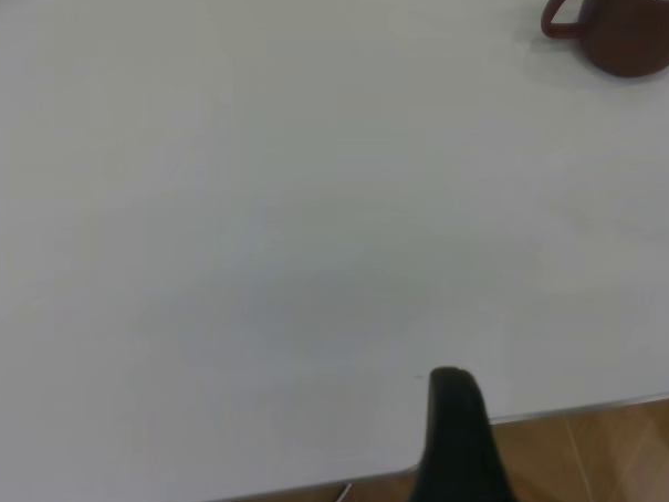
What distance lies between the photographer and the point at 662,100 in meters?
0.568

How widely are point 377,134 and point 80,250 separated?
0.836ft

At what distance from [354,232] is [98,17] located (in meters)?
0.322

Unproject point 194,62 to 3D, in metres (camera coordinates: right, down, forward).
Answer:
(-0.124, -0.167, 0.605)

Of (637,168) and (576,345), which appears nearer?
(576,345)

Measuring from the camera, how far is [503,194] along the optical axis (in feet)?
1.764

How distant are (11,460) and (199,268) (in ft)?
0.600

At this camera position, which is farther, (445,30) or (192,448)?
(445,30)

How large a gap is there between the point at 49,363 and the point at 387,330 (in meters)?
0.246

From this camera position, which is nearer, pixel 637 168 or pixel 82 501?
pixel 82 501

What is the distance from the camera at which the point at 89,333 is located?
0.504m

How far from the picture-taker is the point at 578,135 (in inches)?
21.95

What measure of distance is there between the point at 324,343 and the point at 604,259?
220 millimetres

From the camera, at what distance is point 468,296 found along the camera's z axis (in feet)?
1.651

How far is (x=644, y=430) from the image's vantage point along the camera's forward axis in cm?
134.7

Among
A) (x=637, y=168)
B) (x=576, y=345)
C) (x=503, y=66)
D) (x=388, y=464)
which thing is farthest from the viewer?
(x=503, y=66)

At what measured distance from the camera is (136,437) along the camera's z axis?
47.1 centimetres

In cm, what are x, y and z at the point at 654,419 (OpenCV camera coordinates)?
(63.9, 33.8, 135.4)

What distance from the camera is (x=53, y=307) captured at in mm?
513

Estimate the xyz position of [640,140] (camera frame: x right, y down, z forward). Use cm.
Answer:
(24.9, -8.9, 55.3)

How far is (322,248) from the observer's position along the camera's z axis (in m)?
0.525

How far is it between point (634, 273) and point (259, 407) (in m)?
0.293

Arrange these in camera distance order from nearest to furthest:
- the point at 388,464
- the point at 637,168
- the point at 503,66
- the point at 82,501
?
1. the point at 388,464
2. the point at 82,501
3. the point at 637,168
4. the point at 503,66
